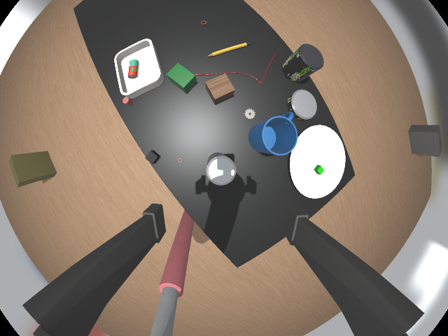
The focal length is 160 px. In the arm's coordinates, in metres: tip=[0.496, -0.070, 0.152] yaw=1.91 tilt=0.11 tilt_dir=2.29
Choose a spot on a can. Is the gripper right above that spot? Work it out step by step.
Can: pixel (220, 169)
Where the gripper would land: (215, 176)
Error right in the image ≈ 0.009 m
Error up in the image ≈ 0.013 m
Image right, in the arm's axes = (cos(yaw), sin(yaw)) = (cos(1.91), sin(1.91)) = (-0.333, 0.943)
Image up, in the arm's axes = (-sin(yaw), cos(yaw)) = (-0.943, -0.333)
Move = error right * image right + error up * image up = 0.009 * (-0.333, 0.943) + 0.013 * (-0.943, -0.333) = (-0.015, 0.004) m
Goal = tip + move = (0.496, -0.070) + (-0.015, 0.004) = (0.481, -0.066) m
Length of the move = sqrt((-0.015)^2 + 0.004^2) = 0.016 m
Lined up (within 0.02 m)? 0.016 < 0.02, so yes
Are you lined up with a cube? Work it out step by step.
Cube: pixel (152, 157)
Where the gripper would land: (215, 176)
Error right in the image ≈ -0.152 m
Error up in the image ≈ 0.026 m
Image right, in the arm's axes = (cos(yaw), sin(yaw)) = (cos(1.91), sin(1.91)) = (-0.333, 0.943)
Image up, in the arm's axes = (-sin(yaw), cos(yaw)) = (-0.943, -0.333)
Move = error right * image right + error up * image up = -0.152 * (-0.333, 0.943) + 0.026 * (-0.943, -0.333) = (0.026, -0.152) m
Goal = tip + move = (0.496, -0.070) + (0.026, -0.152) = (0.522, -0.222) m
Length of the move = sqrt(0.026^2 + (-0.152)^2) = 0.154 m
Lined up (within 0.02 m)? 0.154 >= 0.02, so no
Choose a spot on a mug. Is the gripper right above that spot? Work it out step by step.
Mug: pixel (274, 135)
Where the gripper would land: (215, 176)
Error right in the image ≈ 0.160 m
Error up in the image ≈ 0.084 m
Image right, in the arm's axes = (cos(yaw), sin(yaw)) = (cos(1.91), sin(1.91)) = (-0.333, 0.943)
Image up, in the arm's axes = (-sin(yaw), cos(yaw)) = (-0.943, -0.333)
Move = error right * image right + error up * image up = 0.160 * (-0.333, 0.943) + 0.084 * (-0.943, -0.333) = (-0.132, 0.123) m
Goal = tip + move = (0.496, -0.070) + (-0.132, 0.123) = (0.364, 0.053) m
Length of the move = sqrt((-0.132)^2 + 0.123^2) = 0.180 m
Lined up (within 0.02 m)? 0.180 >= 0.02, so no
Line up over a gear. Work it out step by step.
Gear: pixel (248, 115)
Where the gripper would land: (215, 176)
Error right in the image ≈ 0.085 m
Error up in the image ≈ 0.131 m
Image right, in the arm's axes = (cos(yaw), sin(yaw)) = (cos(1.91), sin(1.91)) = (-0.333, 0.943)
Image up, in the arm's axes = (-sin(yaw), cos(yaw)) = (-0.943, -0.333)
Move = error right * image right + error up * image up = 0.085 * (-0.333, 0.943) + 0.131 * (-0.943, -0.333) = (-0.152, 0.037) m
Goal = tip + move = (0.496, -0.070) + (-0.152, 0.037) = (0.344, -0.033) m
Length of the move = sqrt((-0.152)^2 + 0.037^2) = 0.156 m
Lined up already (within 0.02 m)? 0.156 >= 0.02, so no
